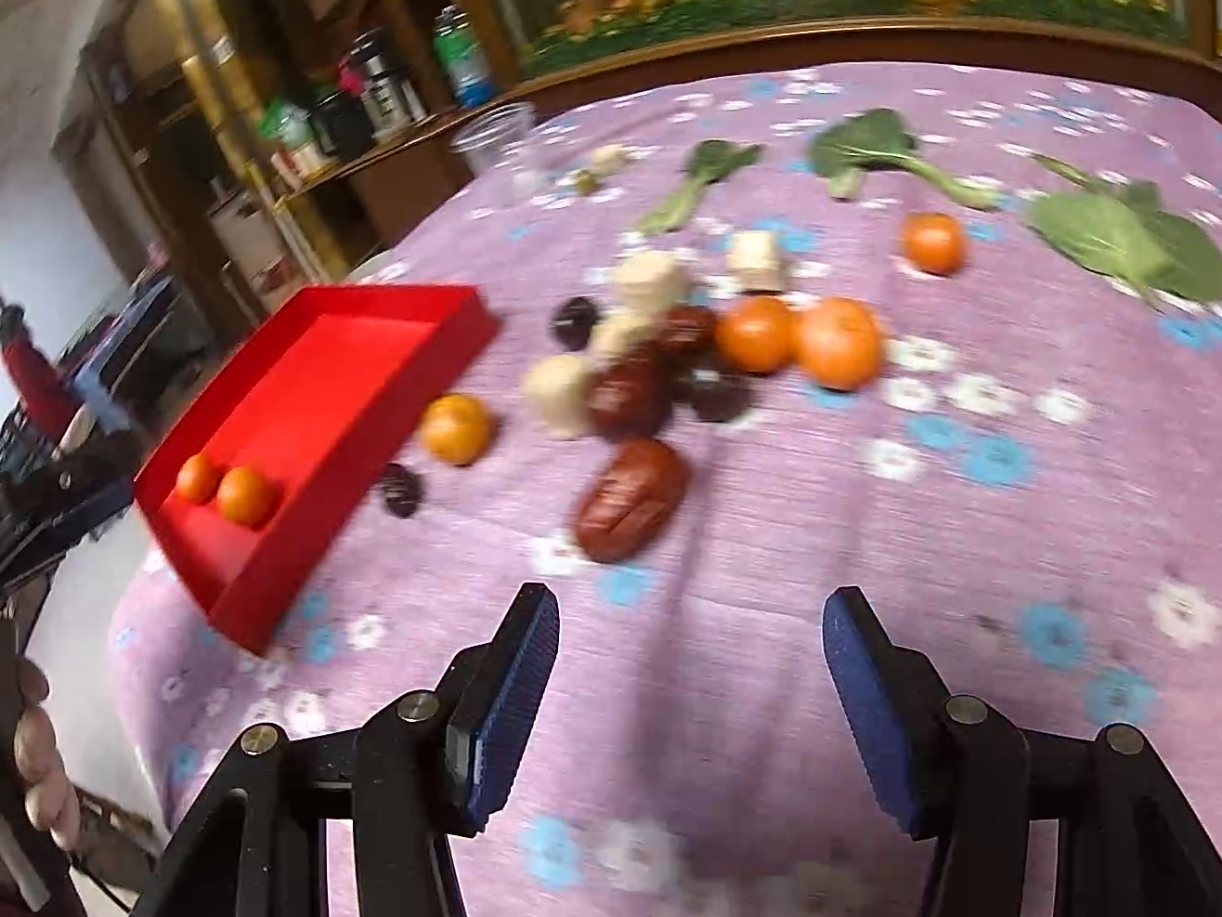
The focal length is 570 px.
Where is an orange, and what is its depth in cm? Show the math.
Location: (838, 345)
Endpoints: (840, 298), (840, 390)
Size in the image = 390 − 298 = 92 px
True size ≈ 3.6 cm
Depth = focal length × true size / size in the image = 570 × 3.6 / 92 = 22.3 cm
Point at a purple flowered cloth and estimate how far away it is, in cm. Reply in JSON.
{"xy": [1173, 520], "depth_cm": 14.5}
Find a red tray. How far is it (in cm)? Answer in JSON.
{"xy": [332, 382], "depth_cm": 34.0}
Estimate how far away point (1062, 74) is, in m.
0.856
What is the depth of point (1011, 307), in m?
0.234
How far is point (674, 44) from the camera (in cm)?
111.1
